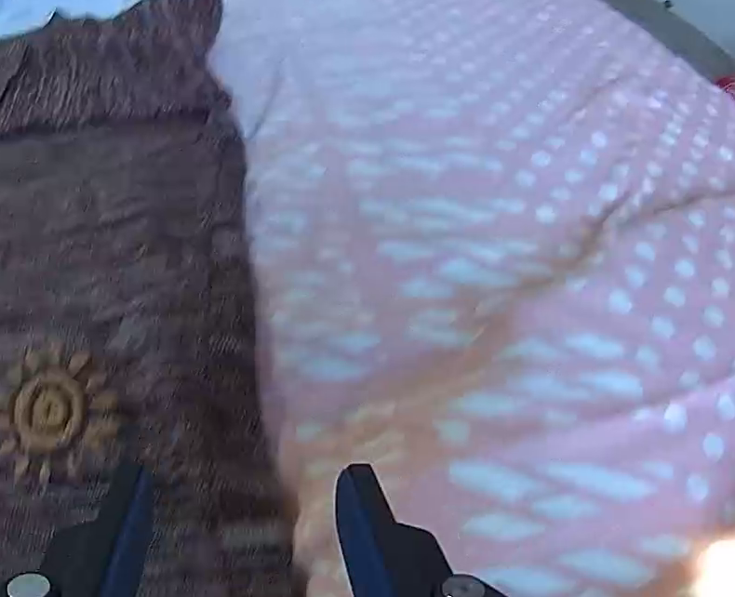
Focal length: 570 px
**Question:** Please compare point (x=526, y=489) and point (x=197, y=118) and say which is nearer to the camera. Answer in JSON.
**Answer:** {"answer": "point (x=526, y=489)"}

**Question:** Looking at this photo, is point (x=471, y=350) or point (x=635, y=132) farther from where the picture was taken? Answer in JSON.
**Answer:** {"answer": "point (x=635, y=132)"}

**Question:** Which is at a greater distance from the camera, point (x=169, y=324) or point (x=59, y=461)? Answer in JSON.
**Answer:** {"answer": "point (x=169, y=324)"}

**Question:** From the camera, how far is point (x=248, y=283) (cm)? Answer in JSON.
**Answer:** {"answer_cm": 22.3}

**Question:** What's the 3D distance point (x=169, y=324) to point (x=635, y=132) (cm)? Answer in JSON.
**Answer:** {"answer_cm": 28.0}

**Question:** What's the spatial distance between point (x=526, y=489) and point (x=197, y=118) (cm)? Answer in JSON.
**Answer:** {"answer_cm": 24.8}

